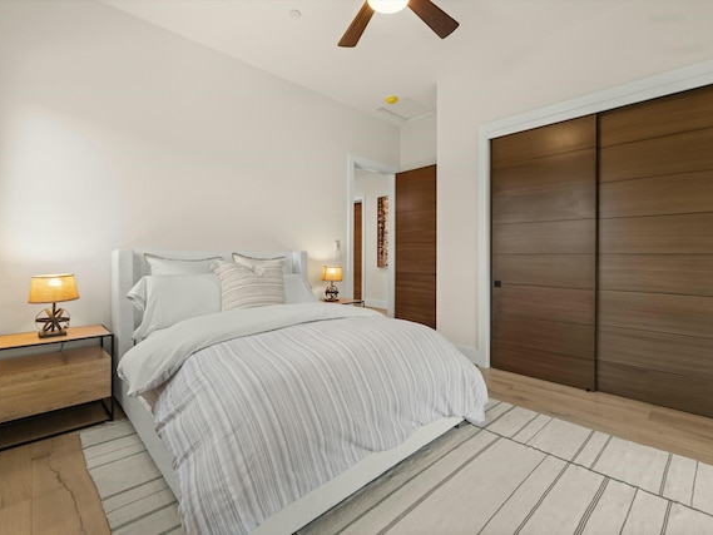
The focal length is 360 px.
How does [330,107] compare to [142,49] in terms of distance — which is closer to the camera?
[142,49]

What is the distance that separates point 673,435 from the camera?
204 cm

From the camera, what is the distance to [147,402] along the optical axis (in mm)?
1807

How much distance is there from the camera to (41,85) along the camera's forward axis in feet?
8.25

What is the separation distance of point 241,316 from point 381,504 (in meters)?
1.19

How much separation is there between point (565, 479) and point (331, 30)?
11.2 feet

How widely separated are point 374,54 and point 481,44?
94 cm

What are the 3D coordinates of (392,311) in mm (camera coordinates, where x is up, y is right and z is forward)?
(-604, 512, 4884)

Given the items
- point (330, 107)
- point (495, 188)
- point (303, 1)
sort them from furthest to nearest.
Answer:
point (330, 107)
point (495, 188)
point (303, 1)

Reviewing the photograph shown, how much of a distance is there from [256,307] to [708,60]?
11.0 ft

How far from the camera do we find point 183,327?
6.26 ft

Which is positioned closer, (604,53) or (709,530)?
(709,530)

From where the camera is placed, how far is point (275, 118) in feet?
12.3

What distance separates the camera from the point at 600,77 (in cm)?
263

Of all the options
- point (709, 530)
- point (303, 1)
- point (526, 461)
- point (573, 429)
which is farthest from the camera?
point (303, 1)

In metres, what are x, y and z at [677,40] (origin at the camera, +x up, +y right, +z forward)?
(1.53, 2.16, 2.29)

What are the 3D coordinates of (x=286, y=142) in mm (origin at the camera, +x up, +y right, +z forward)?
(1339, -740, 3831)

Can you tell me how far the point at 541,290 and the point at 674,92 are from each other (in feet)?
5.39

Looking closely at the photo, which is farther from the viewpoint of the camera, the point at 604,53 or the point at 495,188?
the point at 495,188

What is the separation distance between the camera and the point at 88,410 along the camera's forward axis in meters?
2.54

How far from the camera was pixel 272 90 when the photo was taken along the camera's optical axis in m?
3.71

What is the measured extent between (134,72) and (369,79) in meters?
2.08

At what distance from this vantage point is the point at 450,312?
12.0 ft
